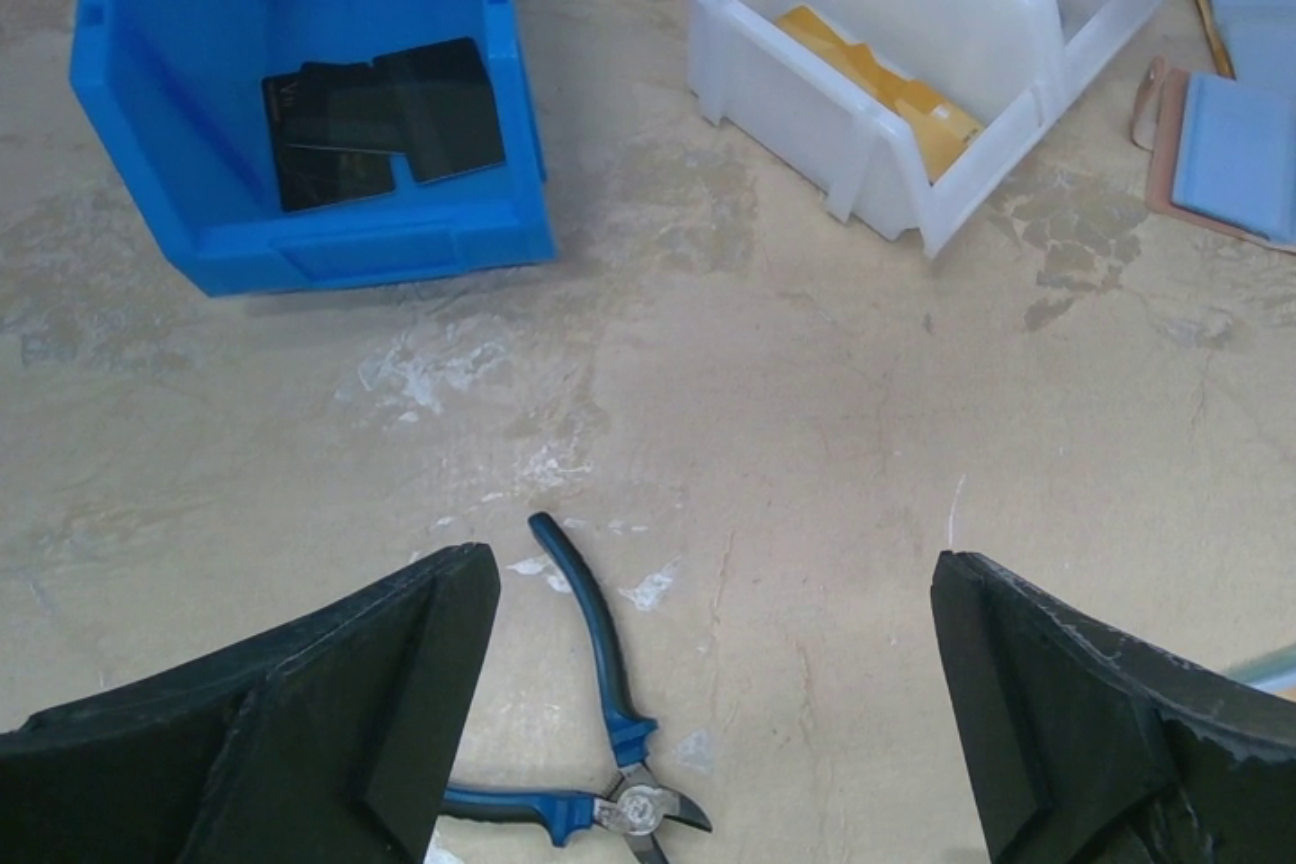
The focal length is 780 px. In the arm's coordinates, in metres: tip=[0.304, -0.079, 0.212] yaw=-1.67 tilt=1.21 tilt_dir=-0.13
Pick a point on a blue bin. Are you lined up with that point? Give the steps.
Blue bin: at (357, 243)
Going straight down, the gripper lands at: (692, 662)
Offset right in the picture ≈ -0.149 m
Offset up in the picture ≈ 0.164 m
Picture right, in the arm's axes = (cos(yaw), sin(yaw)) = (cos(-1.67), sin(-1.67)) = (-0.099, -0.995)
Picture up, in the arm's axes = (-sin(yaw), cos(yaw)) = (0.995, -0.099)
Move = offset right × picture right + offset up × picture up = -0.149 × (-0.099, -0.995) + 0.164 × (0.995, -0.099) = (0.178, 0.132) m
Goal = tip + move = (0.304, -0.079) + (0.178, 0.132) = (0.482, 0.053) m
Distance to move = √(0.178² + 0.132²) = 0.222 m
Lined up (within 0.02 m)? 0.222 ≥ 0.02, so no
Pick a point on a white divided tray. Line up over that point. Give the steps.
White divided tray: at (843, 135)
Going straight down, the gripper lands at: (692, 662)
Offset right in the picture ≈ 0.063 m
Offset up in the picture ≈ 0.234 m
Picture right, in the arm's axes = (cos(yaw), sin(yaw)) = (cos(-1.67), sin(-1.67)) = (-0.099, -0.995)
Picture up, in the arm's axes = (-sin(yaw), cos(yaw)) = (0.995, -0.099)
Move = offset right × picture right + offset up × picture up = 0.063 × (-0.099, -0.995) + 0.234 × (0.995, -0.099) = (0.227, -0.086) m
Goal = tip + move = (0.304, -0.079) + (0.227, -0.086) = (0.531, -0.165) m
Distance to move = √(0.227² + (-0.086)²) = 0.243 m
Lined up to begin with (within 0.02 m)? 0.243 ≥ 0.02, so no
